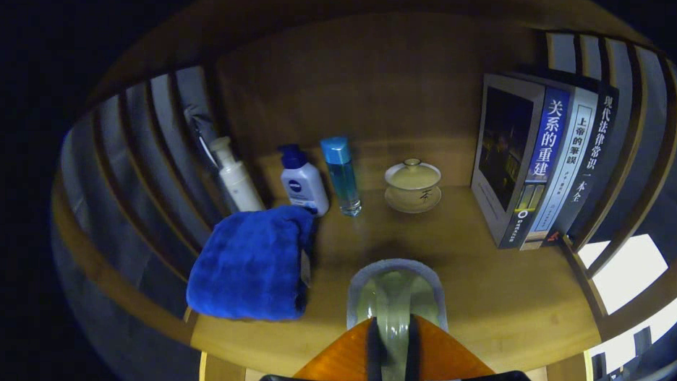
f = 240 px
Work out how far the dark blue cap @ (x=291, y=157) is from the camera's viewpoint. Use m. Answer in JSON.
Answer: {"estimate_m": 0.363}
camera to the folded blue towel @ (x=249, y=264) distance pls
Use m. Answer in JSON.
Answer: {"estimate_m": 0.269}
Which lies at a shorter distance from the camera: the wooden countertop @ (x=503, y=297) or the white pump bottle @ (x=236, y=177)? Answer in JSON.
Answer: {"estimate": "wooden countertop"}
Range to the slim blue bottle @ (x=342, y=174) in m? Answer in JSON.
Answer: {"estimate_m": 0.360}
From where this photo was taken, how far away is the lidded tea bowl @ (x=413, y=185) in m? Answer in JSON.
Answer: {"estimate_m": 0.331}
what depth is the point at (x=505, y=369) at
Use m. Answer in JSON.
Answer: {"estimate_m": 0.122}
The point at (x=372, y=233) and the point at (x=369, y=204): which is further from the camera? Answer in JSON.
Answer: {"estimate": "point at (x=369, y=204)"}
